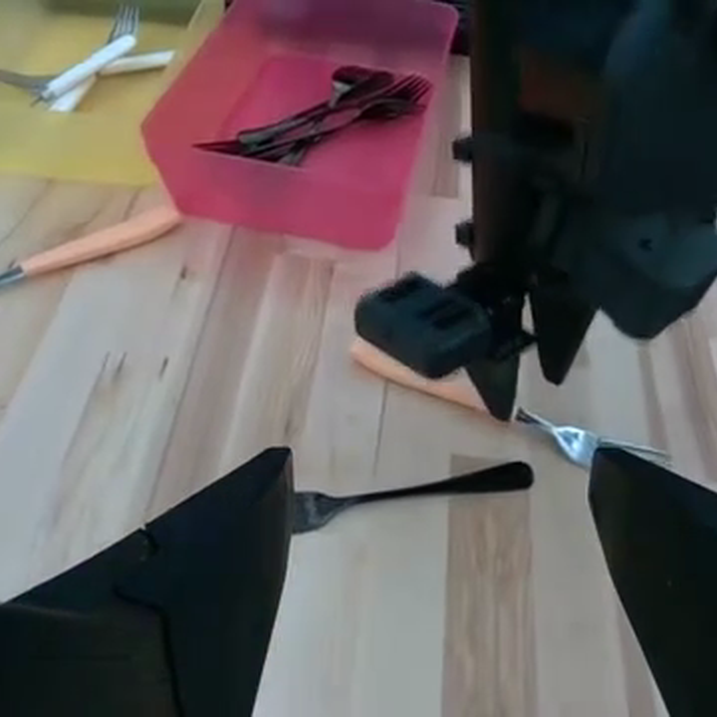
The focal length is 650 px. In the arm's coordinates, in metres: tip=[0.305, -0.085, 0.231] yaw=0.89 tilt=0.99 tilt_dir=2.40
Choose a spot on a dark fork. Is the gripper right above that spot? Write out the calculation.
Dark fork: at (504, 478)
Going straight down, the gripper lands at: (361, 708)
Error right in the image: about 0.080 m
Error up in the image: about 0.119 m
Image right, in the arm's axes = (cos(yaw), sin(yaw)) = (cos(0.89), sin(0.89)) = (0.629, 0.777)
Image up, in the arm's axes = (-sin(yaw), cos(yaw)) = (-0.777, 0.629)
Move = error right * image right + error up * image up = 0.080 * (0.629, 0.777) + 0.119 * (-0.777, 0.629) = (-0.042, 0.137) m
New position = tip + move = (0.305, -0.085) + (-0.042, 0.137) = (0.263, 0.052) m
Distance to move = sqrt((-0.042)^2 + 0.137^2) = 0.143 m
Lined up (within 0.02 m)? 0.143 >= 0.02, so no
